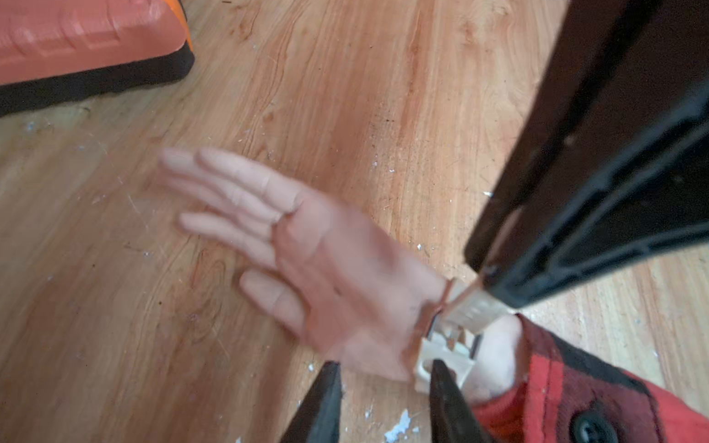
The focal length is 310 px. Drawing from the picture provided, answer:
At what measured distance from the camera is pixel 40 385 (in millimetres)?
183

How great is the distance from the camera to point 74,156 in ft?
0.78

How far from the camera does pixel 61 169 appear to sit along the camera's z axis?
234 millimetres

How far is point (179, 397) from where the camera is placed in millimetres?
181

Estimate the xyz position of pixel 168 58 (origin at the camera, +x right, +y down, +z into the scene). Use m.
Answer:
(-0.143, -0.119, 0.245)

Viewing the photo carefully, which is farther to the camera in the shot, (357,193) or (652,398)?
(357,193)

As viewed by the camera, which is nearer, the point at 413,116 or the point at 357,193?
the point at 357,193

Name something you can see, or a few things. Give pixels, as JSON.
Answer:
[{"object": "small cream-beige wristwatch", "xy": [452, 338]}]

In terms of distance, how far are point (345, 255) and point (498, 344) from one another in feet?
0.27

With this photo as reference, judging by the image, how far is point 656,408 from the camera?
0.11 meters

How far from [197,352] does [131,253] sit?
0.249 feet

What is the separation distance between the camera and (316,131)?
0.25 m

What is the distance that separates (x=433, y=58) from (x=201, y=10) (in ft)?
0.77

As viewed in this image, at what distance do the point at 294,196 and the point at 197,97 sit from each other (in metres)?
0.15

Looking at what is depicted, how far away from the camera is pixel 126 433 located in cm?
17.5

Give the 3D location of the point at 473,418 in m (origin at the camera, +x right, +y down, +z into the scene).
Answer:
(0.028, 0.042, 0.071)

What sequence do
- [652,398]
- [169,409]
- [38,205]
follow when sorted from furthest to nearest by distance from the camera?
1. [38,205]
2. [169,409]
3. [652,398]

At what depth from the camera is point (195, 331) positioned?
194mm
